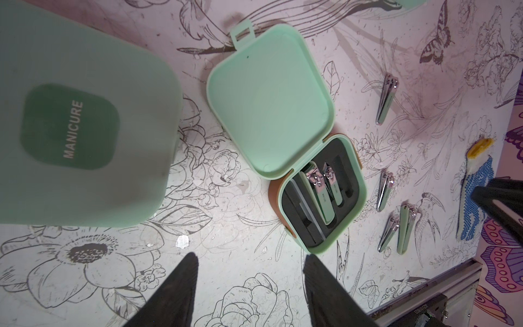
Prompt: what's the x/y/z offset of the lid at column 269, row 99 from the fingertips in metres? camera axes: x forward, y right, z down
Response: 0.079, 0.016, -0.105

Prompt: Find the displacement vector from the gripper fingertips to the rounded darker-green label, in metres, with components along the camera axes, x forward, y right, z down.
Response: 0.005, -0.099, -0.071

